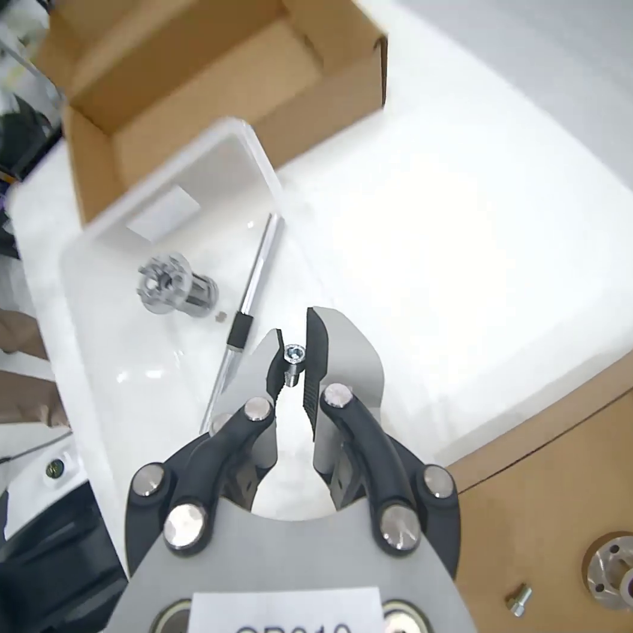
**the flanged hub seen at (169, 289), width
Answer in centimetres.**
5.1 cm

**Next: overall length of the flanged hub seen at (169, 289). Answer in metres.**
0.072 m

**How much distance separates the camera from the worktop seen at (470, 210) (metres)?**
0.244 m

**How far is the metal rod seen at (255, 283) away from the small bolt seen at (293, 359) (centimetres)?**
17.1 cm

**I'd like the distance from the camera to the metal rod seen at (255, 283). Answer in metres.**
0.280 m

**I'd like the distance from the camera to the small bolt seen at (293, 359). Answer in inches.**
4.8 in

